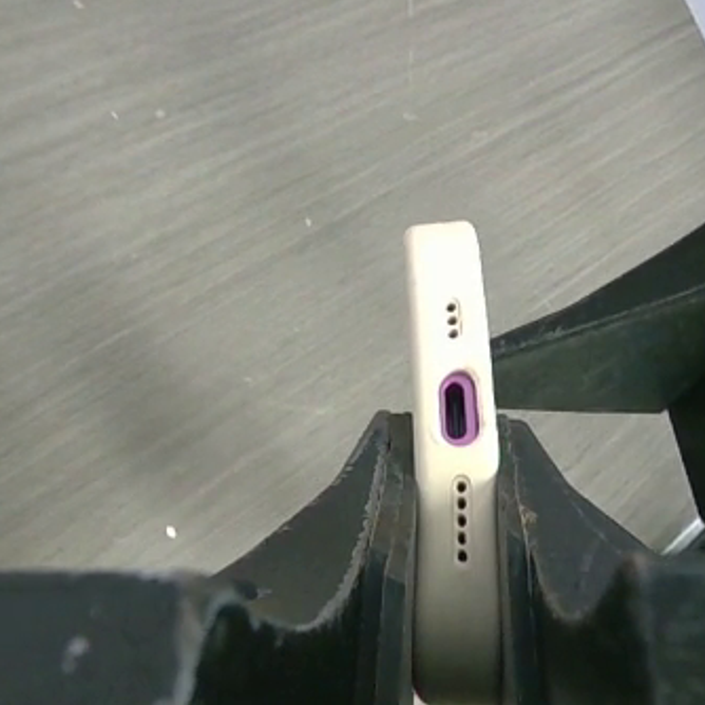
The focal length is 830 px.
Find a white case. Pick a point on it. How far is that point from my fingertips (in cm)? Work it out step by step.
Where the fingertips would meet: at (454, 435), depth ~ 14.9 cm
White case: at (450, 324), depth ~ 12.2 cm
Ahead = object depth - fingertip depth = 12.2 - 14.9 = -2.7 cm
Right of the fingertips ~ 0.0 cm
Down from the fingertips ~ -2.0 cm
Total distance = sqrt(ahead**2 + right**2 + down**2) = sqrt((-2.7)**2 + 0.0**2 + (-2.0)**2) = 3.4 cm
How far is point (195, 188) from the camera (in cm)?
41.6
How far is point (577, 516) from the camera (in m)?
0.10
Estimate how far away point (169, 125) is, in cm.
41.4
